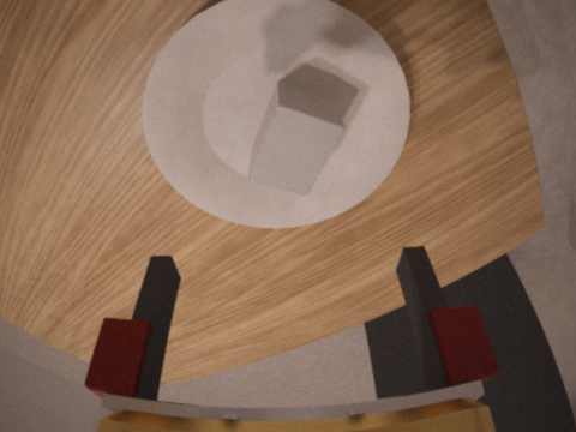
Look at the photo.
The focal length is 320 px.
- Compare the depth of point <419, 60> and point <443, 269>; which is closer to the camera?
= point <419, 60>
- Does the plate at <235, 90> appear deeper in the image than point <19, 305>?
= No.
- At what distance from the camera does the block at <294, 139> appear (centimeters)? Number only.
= 19.5
